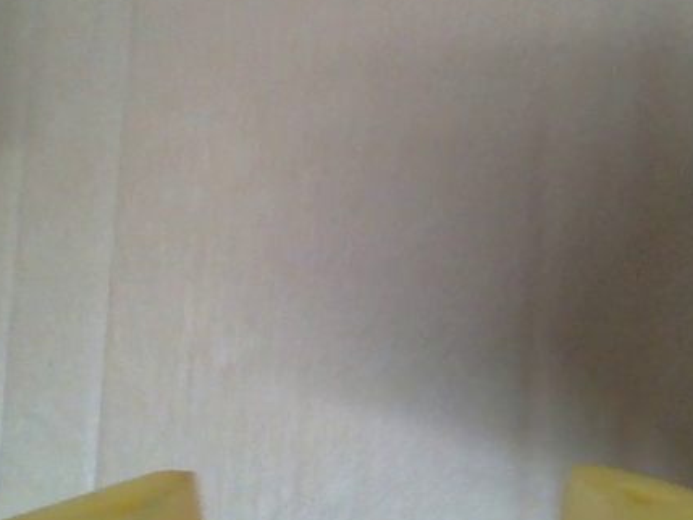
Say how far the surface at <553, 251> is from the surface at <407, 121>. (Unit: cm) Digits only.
5
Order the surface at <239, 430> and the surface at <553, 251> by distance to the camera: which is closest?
surface at <553, 251>
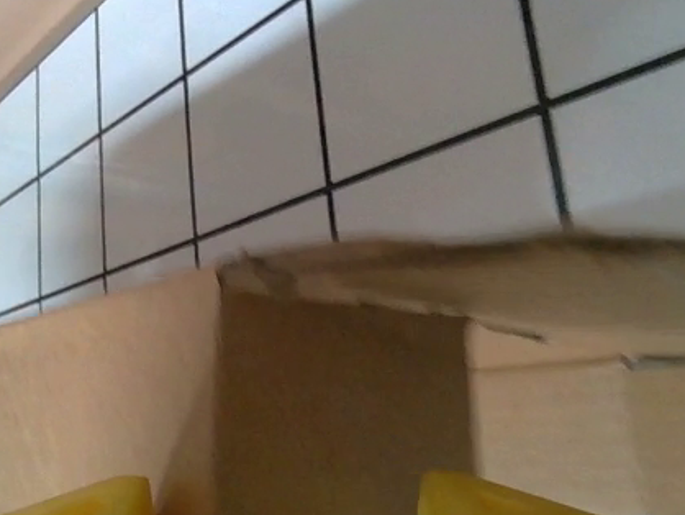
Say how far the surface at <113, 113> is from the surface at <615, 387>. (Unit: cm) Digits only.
35
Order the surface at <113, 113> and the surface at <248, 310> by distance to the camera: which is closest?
surface at <248, 310>
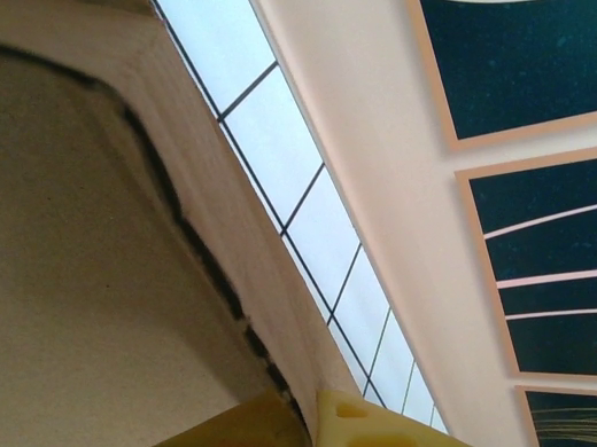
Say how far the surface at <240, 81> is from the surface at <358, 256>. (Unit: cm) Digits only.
22
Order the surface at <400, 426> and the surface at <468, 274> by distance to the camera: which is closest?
surface at <400, 426>
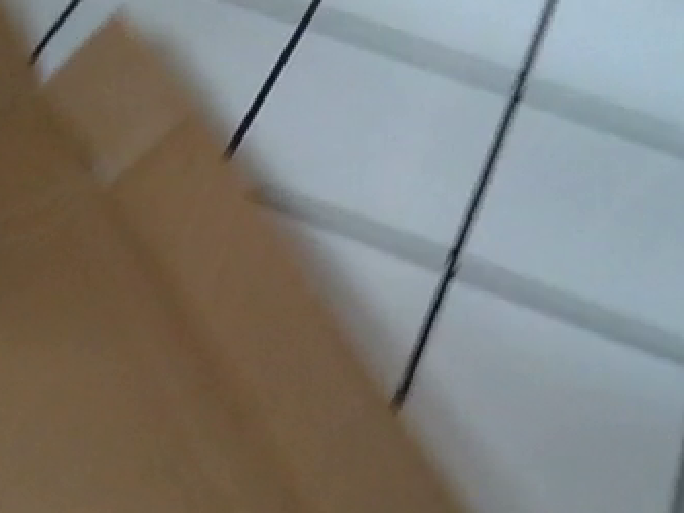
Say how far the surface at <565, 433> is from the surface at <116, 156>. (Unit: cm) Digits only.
20
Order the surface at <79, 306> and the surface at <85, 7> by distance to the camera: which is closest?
surface at <79, 306>
